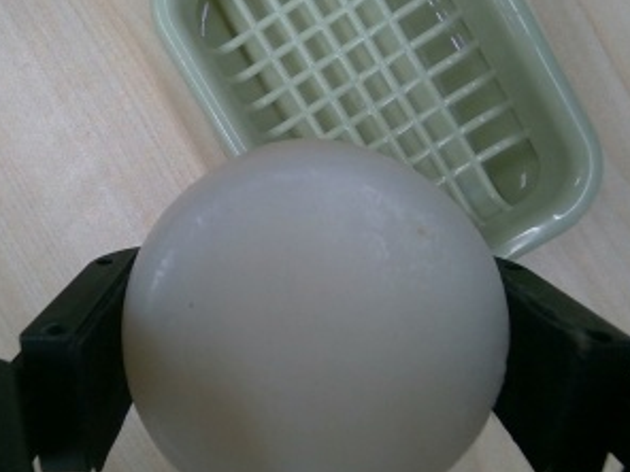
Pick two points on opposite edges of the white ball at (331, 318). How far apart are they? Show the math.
Actual size ≈ 6.3 cm
Opposite edges: (124, 318), (505, 318)
Size in the image = 505 - 124 = 381 px
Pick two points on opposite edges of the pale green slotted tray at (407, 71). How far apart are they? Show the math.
Actual size ≈ 9.8 cm
Opposite edges: (213, 122), (588, 122)
Size in the image = 588 - 213 = 375 px
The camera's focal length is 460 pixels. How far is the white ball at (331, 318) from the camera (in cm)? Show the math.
Depth = focal length × actual size / size in the image = 460 × 6.3 / 381 = 7.6 cm
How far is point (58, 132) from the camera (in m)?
0.163
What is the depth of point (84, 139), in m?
0.162
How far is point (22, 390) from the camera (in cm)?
6.6
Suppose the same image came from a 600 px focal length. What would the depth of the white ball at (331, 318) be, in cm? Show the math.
Depth = focal length × actual size / size in the image = 600 × 6.3 / 381 = 9.9 cm
